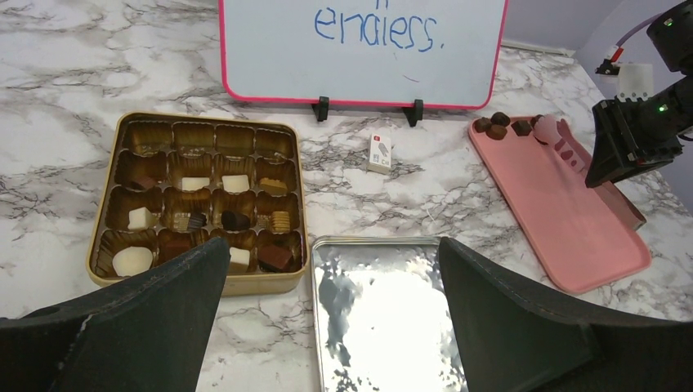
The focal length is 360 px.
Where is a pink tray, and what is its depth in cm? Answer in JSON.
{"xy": [590, 249], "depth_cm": 53.2}
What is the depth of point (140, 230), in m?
0.315
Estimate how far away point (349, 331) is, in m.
0.366
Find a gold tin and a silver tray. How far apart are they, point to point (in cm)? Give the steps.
Gold tin: pixel (172, 147), depth: about 38.1 cm
Silver tray: pixel (388, 351), depth: about 36.7 cm
Offset across the image: about 31.7 cm
Depth offset = 38.1 - 36.7 = 1.4 cm
Distance = sqrt(offset across the image^2 + depth offset^2) = sqrt(31.7^2 + 1.4^2) = 31.7 cm
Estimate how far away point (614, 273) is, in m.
0.520
